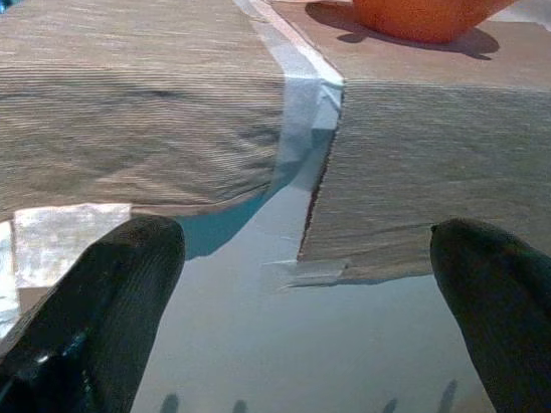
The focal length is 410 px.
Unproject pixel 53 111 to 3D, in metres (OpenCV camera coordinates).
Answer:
(-0.121, -0.052, 0.220)

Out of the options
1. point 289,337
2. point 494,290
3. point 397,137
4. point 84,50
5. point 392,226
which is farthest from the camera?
point 289,337

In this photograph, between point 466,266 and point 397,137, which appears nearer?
point 466,266

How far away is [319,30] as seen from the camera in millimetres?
353

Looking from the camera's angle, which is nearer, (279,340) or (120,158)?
(120,158)

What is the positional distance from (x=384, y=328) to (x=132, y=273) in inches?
18.50

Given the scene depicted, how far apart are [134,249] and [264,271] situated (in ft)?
1.025

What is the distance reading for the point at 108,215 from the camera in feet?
0.855

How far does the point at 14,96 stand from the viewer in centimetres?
21.2

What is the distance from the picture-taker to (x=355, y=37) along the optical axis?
0.344 metres

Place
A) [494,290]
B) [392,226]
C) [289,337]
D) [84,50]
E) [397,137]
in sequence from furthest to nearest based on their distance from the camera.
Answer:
[289,337]
[392,226]
[397,137]
[84,50]
[494,290]

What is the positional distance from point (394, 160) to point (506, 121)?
3.53 inches

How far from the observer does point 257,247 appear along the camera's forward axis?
0.362 m

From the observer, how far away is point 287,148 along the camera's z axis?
277mm

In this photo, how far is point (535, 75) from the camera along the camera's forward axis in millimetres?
325

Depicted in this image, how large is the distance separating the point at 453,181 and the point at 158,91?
24.5 cm

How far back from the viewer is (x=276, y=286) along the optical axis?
0.402 m

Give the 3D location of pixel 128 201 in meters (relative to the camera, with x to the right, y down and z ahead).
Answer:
(-0.094, -0.003, 0.261)

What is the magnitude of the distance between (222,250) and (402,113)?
18.5 centimetres

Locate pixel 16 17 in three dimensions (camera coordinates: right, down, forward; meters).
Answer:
(-0.171, -0.125, 0.265)

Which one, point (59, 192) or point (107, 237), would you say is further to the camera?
point (59, 192)

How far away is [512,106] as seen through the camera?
0.298 metres

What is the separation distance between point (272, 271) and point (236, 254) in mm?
45
